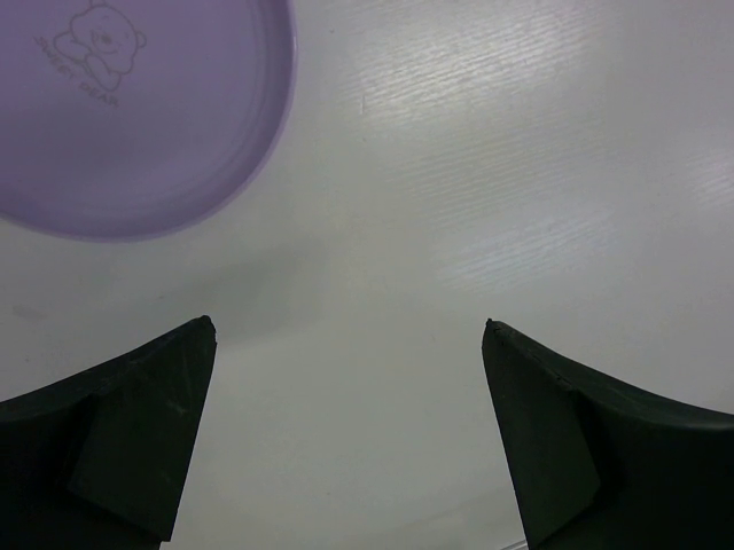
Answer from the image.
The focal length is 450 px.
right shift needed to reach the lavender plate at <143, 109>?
Nope.
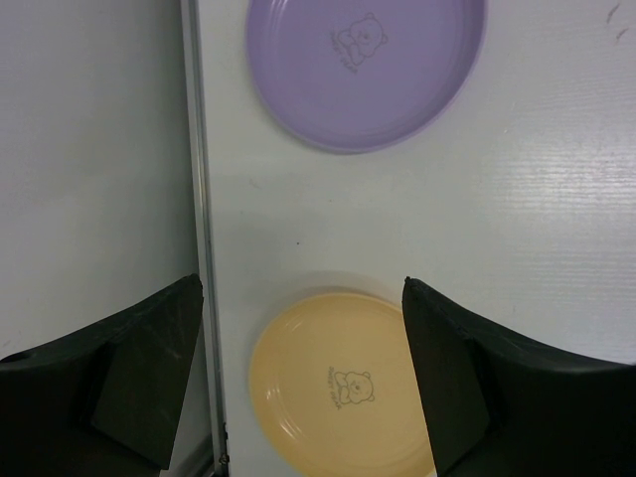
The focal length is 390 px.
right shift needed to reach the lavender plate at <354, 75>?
Yep.
